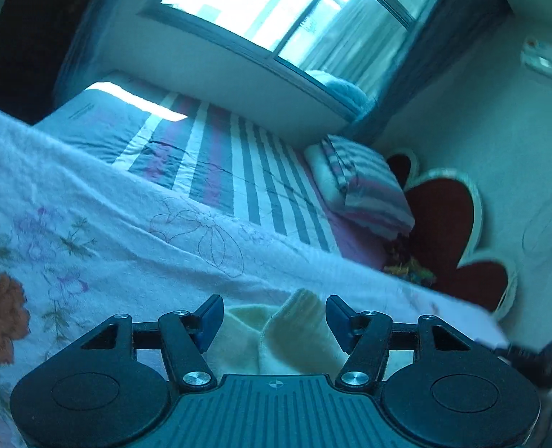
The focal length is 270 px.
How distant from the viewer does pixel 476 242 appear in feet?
3.866

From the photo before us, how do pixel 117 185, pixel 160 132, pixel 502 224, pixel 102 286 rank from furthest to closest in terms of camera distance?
1. pixel 502 224
2. pixel 160 132
3. pixel 117 185
4. pixel 102 286

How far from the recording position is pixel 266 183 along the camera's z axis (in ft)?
3.758

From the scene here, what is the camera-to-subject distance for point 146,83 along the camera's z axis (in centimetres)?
129.5

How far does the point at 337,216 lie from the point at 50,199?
1.277m

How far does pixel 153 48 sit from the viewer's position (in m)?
1.213

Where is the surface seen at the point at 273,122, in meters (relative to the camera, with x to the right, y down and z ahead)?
(-0.019, -0.676, 1.705)

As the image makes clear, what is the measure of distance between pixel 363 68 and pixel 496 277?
2.668m

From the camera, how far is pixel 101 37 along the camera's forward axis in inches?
38.38

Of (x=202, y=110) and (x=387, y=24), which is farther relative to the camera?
(x=387, y=24)

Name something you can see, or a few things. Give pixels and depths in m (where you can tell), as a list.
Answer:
- small pale yellow garment (294, 333)
- floral bedsheet (107, 239): 0.175 m
- red flower-shaped headboard (449, 232): 1.353 m
- folded striped pillow (363, 189): 1.290 m
- striped blanket (226, 167): 1.032 m

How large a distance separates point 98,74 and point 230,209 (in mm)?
1252

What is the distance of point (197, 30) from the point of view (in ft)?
4.012

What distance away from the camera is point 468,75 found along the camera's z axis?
1464 mm

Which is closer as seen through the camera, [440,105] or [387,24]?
[440,105]

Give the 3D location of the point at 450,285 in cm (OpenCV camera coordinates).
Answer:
(96.8, 32.8, 124.3)

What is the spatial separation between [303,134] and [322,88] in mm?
362

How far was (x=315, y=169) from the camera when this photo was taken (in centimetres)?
155.3
